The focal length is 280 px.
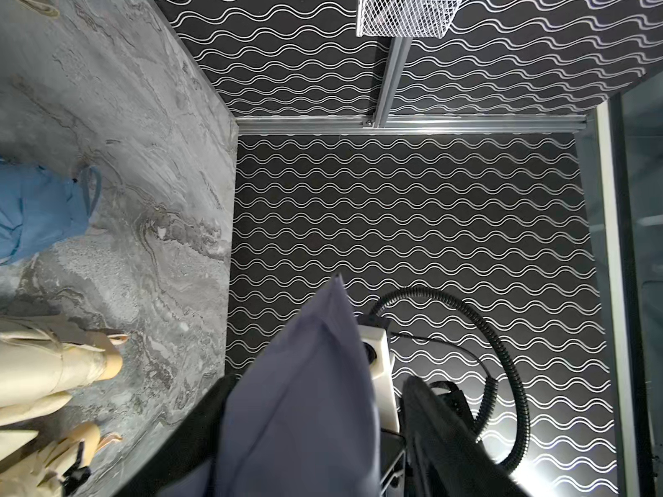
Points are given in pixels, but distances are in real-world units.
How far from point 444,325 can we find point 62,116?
0.791 metres

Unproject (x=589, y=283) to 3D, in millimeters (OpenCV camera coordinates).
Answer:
(644, 81, 729)

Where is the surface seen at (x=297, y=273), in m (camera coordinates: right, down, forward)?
(-0.094, 0.062, 0.771)

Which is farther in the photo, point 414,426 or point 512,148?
point 512,148

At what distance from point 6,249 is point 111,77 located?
0.240 metres

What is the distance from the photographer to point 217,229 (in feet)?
2.117

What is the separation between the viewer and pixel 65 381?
0.783 feet

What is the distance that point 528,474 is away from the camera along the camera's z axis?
2.264ft

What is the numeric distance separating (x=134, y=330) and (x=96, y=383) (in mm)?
73

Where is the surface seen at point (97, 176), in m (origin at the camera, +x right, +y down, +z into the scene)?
(-0.270, -0.078, 0.311)

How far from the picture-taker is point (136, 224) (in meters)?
0.384

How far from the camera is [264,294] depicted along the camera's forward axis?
770mm

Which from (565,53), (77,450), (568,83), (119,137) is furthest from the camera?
(568,83)

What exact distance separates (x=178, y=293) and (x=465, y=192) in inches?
28.81

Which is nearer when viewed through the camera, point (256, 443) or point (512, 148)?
point (256, 443)

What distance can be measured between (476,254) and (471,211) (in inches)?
4.32

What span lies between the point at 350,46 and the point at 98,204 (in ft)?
1.649

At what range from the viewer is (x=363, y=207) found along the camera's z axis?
783mm

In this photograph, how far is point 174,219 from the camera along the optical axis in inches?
18.61

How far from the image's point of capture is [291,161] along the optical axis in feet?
2.654

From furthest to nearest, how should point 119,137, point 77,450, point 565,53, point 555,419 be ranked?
point 555,419
point 565,53
point 119,137
point 77,450

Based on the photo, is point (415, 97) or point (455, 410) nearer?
point (455, 410)

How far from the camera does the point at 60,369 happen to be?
0.231 m
